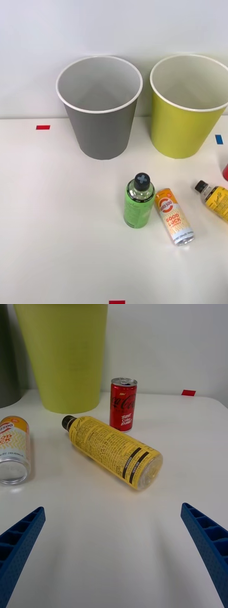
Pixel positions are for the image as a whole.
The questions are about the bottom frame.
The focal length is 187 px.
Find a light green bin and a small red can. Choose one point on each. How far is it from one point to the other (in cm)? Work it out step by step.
Light green bin: at (66, 356), depth ≈ 38.6 cm
Small red can: at (123, 404), depth ≈ 37.0 cm
Gap across the image ≈ 15.8 cm
Depth gap = 38.6 − 37.0 = 1.6 cm
Total distance = √(gap across the image² + depth gap²) = √(15.8² + 1.6²) = 15.9 cm
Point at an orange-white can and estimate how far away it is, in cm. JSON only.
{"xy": [14, 449], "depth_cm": 26.7}
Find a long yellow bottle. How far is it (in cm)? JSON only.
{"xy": [111, 451], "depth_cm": 27.1}
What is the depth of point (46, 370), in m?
0.407
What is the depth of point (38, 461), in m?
0.324
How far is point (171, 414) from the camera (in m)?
0.506
